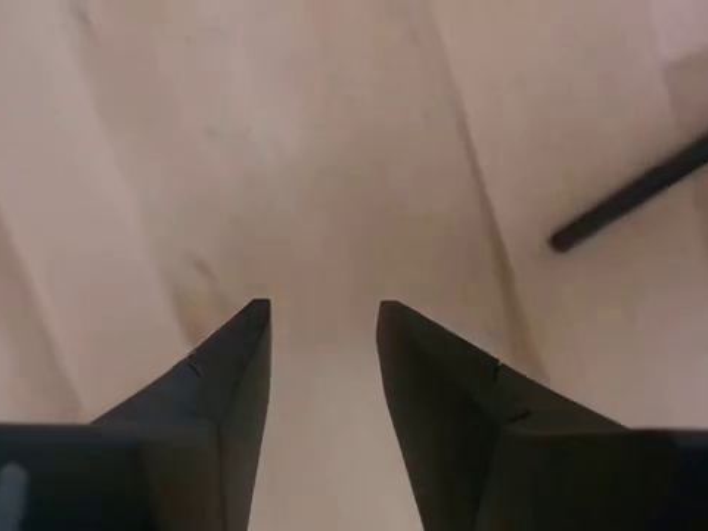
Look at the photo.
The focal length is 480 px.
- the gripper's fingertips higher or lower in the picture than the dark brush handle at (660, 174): lower
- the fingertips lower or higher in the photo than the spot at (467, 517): higher
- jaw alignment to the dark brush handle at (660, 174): 8.1 centimeters right / 3.6 centimeters up
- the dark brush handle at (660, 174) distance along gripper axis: 2.1 centimeters
